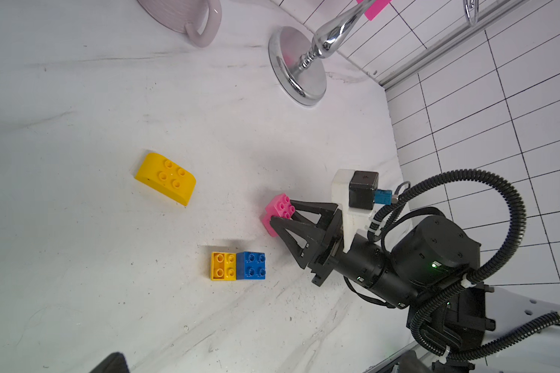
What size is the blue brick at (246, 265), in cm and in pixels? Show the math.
Physical size ≈ 3.5 cm
Endpoints: (236, 265), (264, 265)
Size in pixels = 264 − 236 = 28 px
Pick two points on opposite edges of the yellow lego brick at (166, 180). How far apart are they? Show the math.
Physical size ≈ 3.6 cm
Endpoints: (160, 192), (176, 164)
Size in pixels = √((176 − 160)² + (192 − 164)²) = 32 px
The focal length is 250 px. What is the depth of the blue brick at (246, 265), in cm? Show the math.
Distance from the camera = focal length × physical size / size in pixels = 250 × 3.5 / 28 = 31.2 cm
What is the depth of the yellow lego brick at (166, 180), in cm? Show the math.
Distance from the camera = focal length × physical size / size in pixels = 250 × 3.6 / 32 = 28.1 cm
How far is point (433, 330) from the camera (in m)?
0.302
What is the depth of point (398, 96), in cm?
81.2
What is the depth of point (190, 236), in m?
0.310
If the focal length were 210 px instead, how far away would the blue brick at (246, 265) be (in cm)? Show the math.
Distance from the camera = focal length × physical size / size in pixels = 210 × 3.5 / 28 = 26.2 cm
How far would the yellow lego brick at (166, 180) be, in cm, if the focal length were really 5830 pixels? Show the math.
Distance from the camera = focal length × physical size / size in pixels = 5830 × 3.6 / 32 = 655.9 cm
